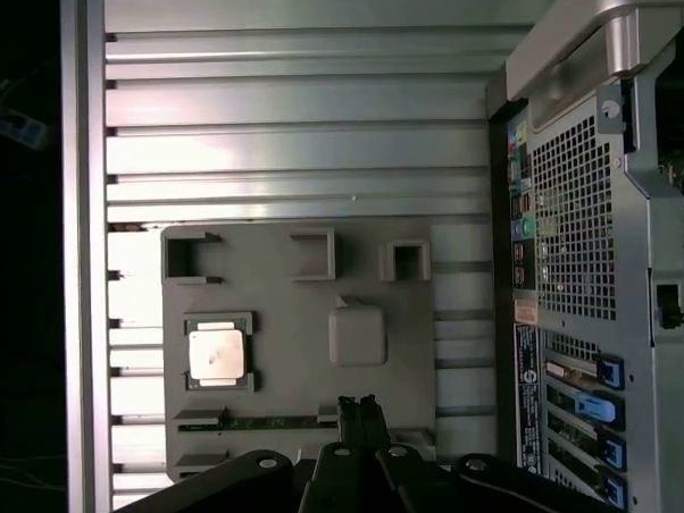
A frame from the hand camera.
What's the camera's distance to the cpu seen at <217, 353>? Reply in plain English. -> Roughly 343 millimeters from the viewpoint.
Is the grey fixture plate seen at <409, 375> nearer than 830 millimeters to the camera or not? Answer yes or no. -> yes
quick q: the spot at <121, 473> under 600 millimeters from the cam? Answer yes or no. -> yes
If you stretched a string from the grey fixture plate seen at <409, 375> straight to the cpu seen at <217, 353>, how long would it be? Reply in plain English. -> I get 153 millimeters.
If I drew a straight line from the spot at <102, 311> to the spot at <536, 5>, how long would it be? Reply in plain English. -> I get 440 millimeters.
For the spot at <102, 311> and the spot at <51, 72>, whose distance to the camera is larger? Reply in plain English. -> The spot at <51, 72> is farther.
The spot at <620, 136> nearer to the lens than the spot at <369, 235>? Answer yes or no. -> yes
In this picture, how far from the camera is the spot at <536, 5>? Reply in plain English. -> Approximately 378 millimeters.
